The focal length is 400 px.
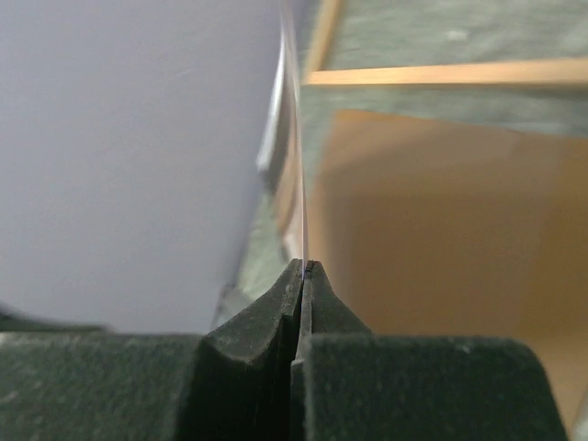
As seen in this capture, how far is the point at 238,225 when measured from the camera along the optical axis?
758 millimetres

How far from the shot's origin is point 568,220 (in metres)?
0.310

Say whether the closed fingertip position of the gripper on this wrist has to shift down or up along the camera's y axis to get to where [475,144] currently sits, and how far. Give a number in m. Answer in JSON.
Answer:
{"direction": "up", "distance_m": 0.094}

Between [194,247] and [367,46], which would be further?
[194,247]

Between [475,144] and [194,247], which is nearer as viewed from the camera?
[475,144]

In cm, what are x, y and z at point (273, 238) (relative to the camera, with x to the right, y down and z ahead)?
(-3.3, 2.9, 66.0)

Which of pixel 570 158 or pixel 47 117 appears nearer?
pixel 570 158

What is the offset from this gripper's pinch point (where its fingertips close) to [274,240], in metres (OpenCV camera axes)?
(-0.036, 0.014, 0.506)

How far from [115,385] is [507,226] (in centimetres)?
38.1

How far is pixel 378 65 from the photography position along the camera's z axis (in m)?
0.514

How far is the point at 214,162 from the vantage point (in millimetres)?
698

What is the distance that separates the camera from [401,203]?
1.486 feet

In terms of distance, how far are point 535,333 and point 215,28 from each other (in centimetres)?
60.9

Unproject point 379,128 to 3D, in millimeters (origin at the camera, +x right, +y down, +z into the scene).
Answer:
(109, -117, 498)

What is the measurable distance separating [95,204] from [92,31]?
0.241 meters

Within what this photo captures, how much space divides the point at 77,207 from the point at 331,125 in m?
0.390

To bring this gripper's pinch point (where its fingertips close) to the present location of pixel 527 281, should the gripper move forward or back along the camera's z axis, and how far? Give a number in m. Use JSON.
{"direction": "forward", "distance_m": 0.180}

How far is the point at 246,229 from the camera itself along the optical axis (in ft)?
2.509

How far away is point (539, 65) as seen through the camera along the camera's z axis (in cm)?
33.2

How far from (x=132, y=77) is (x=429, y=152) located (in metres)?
0.440

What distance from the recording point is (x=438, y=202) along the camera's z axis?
1.351 ft

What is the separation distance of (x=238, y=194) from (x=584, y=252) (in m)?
0.558

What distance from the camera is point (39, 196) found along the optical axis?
573 mm

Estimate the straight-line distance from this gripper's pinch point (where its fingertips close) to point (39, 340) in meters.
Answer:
0.118

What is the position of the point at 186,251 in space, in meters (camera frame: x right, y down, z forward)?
(-0.188, 0.054, 0.715)

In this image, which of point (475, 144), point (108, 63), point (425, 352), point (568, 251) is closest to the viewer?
point (425, 352)

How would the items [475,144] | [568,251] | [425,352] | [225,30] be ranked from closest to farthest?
1. [425,352]
2. [568,251]
3. [475,144]
4. [225,30]
